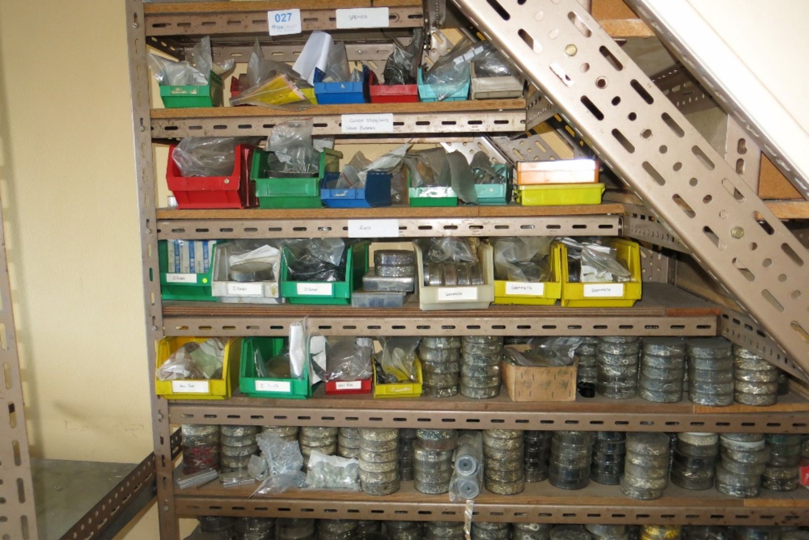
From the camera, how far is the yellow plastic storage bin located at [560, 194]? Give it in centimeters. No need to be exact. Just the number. 122
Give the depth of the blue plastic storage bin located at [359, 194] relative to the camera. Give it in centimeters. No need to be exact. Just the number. 123
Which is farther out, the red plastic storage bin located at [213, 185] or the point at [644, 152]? red plastic storage bin located at [213, 185]
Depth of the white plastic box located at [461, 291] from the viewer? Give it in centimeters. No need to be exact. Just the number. 125
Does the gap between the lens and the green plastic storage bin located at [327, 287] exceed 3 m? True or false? false
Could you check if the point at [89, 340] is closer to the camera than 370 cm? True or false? true
